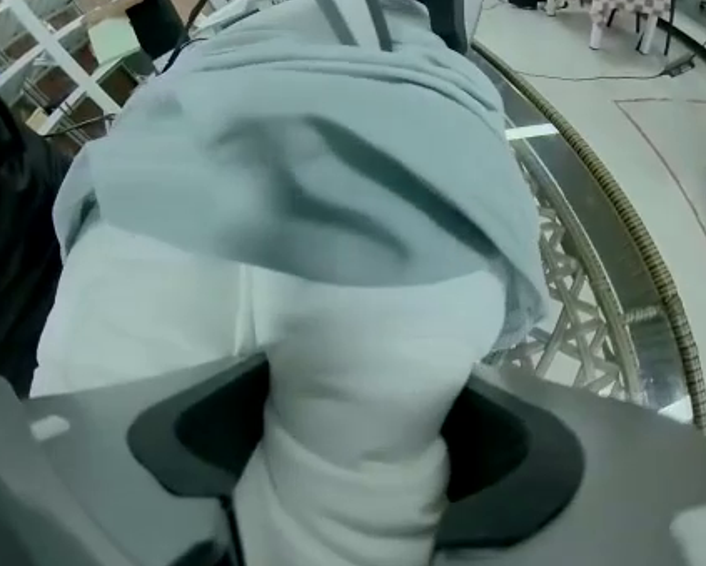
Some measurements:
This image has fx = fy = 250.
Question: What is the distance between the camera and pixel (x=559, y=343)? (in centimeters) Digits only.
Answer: 15.2

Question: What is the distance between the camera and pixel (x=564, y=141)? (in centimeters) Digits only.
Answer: 17.9

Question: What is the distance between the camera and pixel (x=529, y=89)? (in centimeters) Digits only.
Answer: 20.5

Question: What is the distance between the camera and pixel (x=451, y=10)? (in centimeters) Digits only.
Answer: 8.7

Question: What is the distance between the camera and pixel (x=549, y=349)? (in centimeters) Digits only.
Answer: 15.3

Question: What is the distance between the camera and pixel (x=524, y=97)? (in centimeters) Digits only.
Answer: 20.9

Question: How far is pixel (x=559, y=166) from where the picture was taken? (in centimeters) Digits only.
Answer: 18.0

